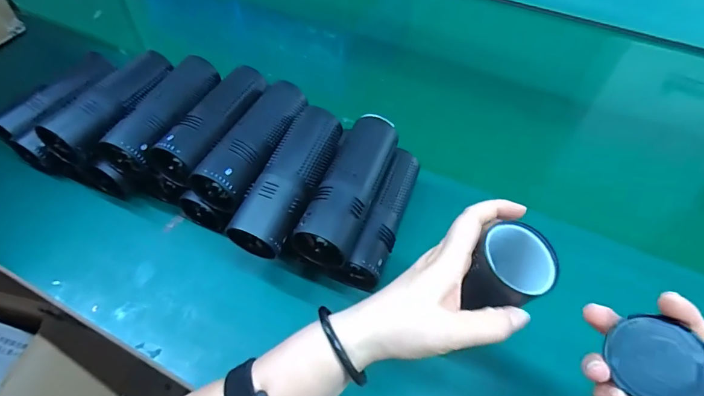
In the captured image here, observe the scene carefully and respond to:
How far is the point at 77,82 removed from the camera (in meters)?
0.577

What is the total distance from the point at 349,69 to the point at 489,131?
91.3 centimetres

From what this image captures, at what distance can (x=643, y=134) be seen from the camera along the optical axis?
1.831 meters

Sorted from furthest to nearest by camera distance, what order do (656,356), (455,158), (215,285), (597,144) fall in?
1. (455,158)
2. (597,144)
3. (215,285)
4. (656,356)

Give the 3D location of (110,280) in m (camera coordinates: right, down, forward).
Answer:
(-0.256, 0.087, 0.429)

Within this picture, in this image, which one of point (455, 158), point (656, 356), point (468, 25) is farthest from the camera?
point (455, 158)

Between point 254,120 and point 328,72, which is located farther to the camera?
point 328,72

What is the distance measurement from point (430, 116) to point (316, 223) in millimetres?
2272

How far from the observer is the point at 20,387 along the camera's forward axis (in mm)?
686

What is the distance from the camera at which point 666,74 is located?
67.11 inches

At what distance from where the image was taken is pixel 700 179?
167.3 cm

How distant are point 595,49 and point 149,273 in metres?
2.096

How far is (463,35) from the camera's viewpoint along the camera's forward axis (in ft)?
7.512

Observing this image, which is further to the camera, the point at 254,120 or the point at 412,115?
the point at 412,115

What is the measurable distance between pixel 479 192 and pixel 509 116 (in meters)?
0.460

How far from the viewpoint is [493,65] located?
2268 millimetres

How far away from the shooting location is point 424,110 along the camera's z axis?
8.377 feet

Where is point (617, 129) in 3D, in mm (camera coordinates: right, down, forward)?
(1228, -317, 1902)

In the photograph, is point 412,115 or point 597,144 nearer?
point 597,144

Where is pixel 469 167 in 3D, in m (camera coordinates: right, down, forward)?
(0.721, -0.191, 2.523)

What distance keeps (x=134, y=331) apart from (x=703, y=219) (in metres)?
1.945

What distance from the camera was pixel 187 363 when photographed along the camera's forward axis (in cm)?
38.1

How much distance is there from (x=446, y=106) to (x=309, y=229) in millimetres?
2171
